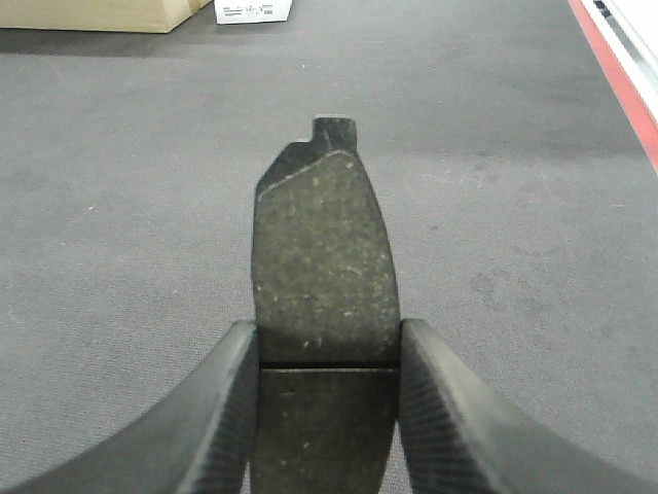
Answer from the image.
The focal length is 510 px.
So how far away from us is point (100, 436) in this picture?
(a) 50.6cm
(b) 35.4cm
b
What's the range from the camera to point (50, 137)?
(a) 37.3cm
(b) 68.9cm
b
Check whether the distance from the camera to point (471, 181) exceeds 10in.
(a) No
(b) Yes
b
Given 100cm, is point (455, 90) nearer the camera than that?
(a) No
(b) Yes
b
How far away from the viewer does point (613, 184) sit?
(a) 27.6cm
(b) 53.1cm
b
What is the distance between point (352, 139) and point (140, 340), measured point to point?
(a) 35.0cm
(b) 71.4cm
a
